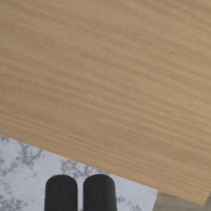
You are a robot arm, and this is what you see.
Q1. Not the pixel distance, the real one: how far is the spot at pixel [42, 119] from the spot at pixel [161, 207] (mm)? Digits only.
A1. 1078

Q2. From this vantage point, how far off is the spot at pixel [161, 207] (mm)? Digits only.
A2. 1586

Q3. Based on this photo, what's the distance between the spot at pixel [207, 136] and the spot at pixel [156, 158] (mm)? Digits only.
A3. 62

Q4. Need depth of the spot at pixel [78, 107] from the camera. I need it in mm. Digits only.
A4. 573

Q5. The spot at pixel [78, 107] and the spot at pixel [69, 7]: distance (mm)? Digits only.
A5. 109

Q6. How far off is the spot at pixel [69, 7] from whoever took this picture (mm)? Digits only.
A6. 532

